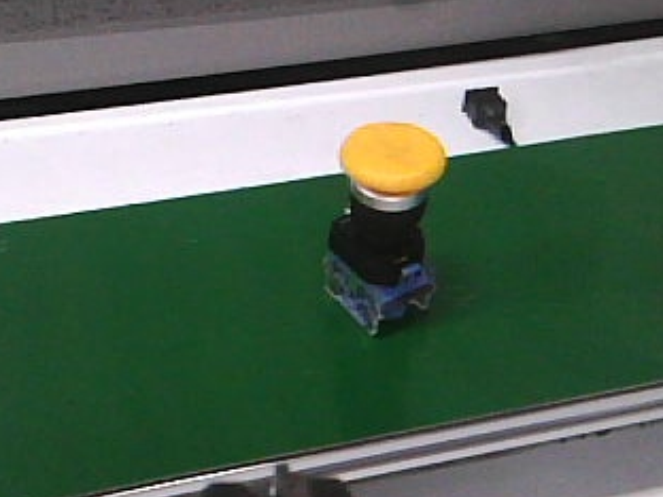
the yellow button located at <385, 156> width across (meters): 0.035
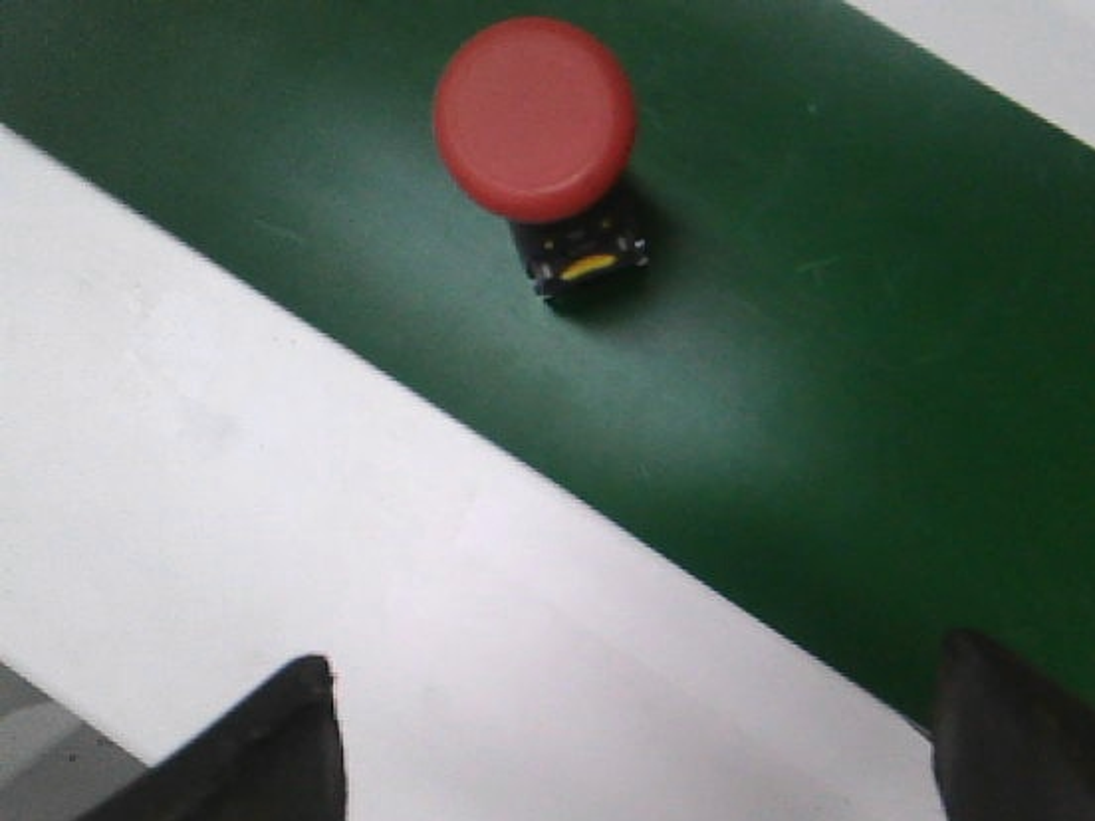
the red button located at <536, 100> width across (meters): 0.037
